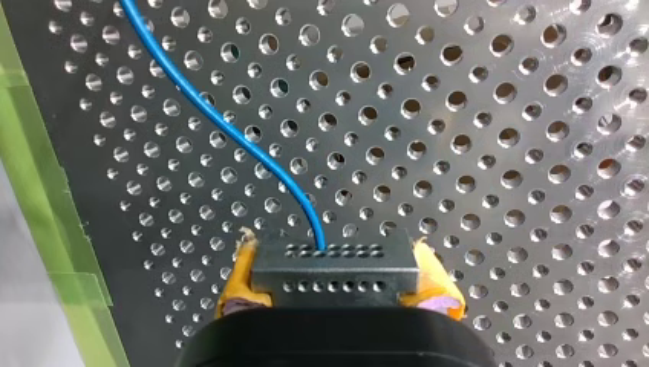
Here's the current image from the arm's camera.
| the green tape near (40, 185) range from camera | 27.9 cm. |
